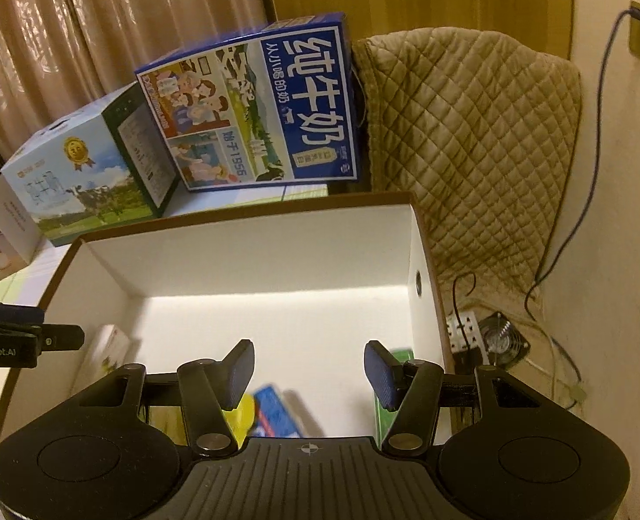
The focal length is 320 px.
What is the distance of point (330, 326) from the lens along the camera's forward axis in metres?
0.306

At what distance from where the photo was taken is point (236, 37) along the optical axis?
31.2 cm

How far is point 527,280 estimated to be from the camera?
62.7 cm

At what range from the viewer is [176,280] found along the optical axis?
1.089ft

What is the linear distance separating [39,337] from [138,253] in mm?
165

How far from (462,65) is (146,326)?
0.542 m

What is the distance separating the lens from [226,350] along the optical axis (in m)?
0.304

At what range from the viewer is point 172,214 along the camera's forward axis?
18.69 inches

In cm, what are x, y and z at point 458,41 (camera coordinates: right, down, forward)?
(19.8, -31.0, 35.7)

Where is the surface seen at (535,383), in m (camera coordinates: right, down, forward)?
(0.426, 0.238, 0.508)

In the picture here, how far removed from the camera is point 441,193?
1.644 feet

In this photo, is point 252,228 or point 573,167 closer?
point 252,228

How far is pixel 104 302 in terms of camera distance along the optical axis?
319mm

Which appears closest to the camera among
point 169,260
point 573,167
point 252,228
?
point 252,228

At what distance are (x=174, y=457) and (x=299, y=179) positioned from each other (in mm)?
436

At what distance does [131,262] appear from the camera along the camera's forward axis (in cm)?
31.2

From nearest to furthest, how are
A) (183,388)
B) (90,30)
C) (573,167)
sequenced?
(183,388), (573,167), (90,30)

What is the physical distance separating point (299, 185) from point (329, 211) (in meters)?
0.226

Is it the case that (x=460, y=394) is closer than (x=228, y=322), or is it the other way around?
(x=460, y=394)

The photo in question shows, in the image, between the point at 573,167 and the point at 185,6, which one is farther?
the point at 185,6

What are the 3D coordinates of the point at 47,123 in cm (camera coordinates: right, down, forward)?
(-133.4, -69.4, 109.2)

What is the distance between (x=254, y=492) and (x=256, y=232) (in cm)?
24.1

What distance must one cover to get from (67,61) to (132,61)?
33.6 cm
